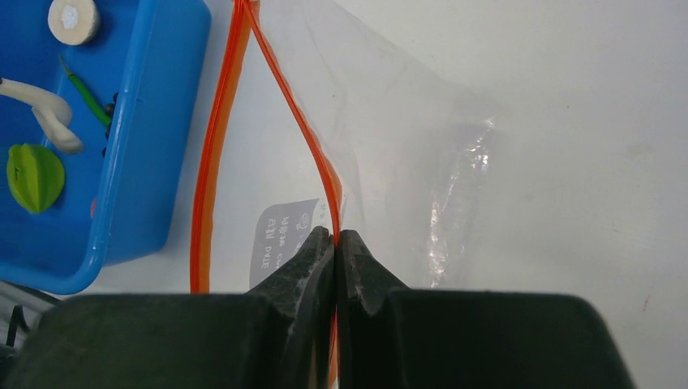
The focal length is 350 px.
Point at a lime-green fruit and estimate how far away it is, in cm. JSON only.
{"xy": [34, 165], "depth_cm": 45.9}
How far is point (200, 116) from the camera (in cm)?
45.1
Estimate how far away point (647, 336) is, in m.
0.31
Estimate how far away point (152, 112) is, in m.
0.37
